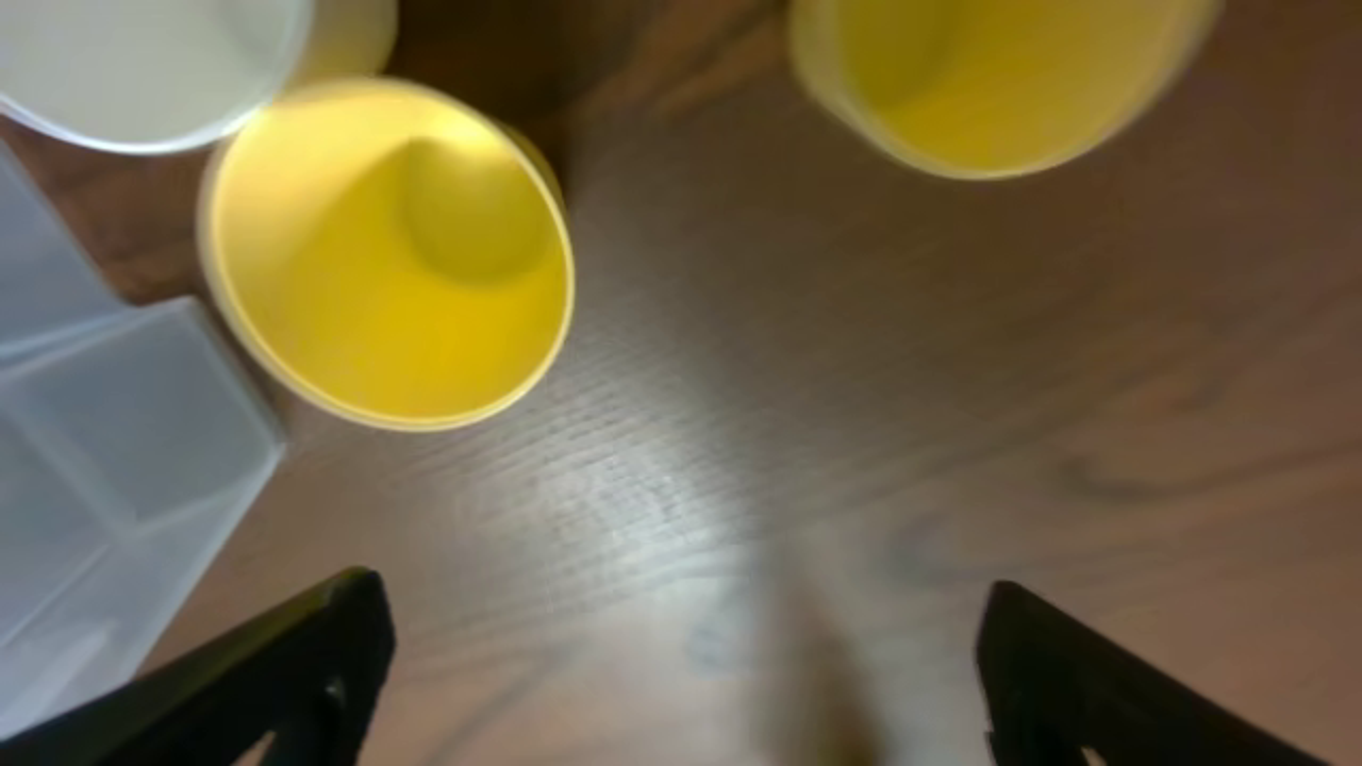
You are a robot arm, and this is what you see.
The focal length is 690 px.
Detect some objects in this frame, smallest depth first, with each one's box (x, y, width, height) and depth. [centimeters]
- white cup: [0, 0, 398, 153]; 14.2 cm
- yellow cup: [790, 0, 429, 179]; 20.7 cm
- yellow cup: [198, 79, 377, 353]; 21.4 cm
- clear plastic container: [0, 143, 283, 593]; 24.7 cm

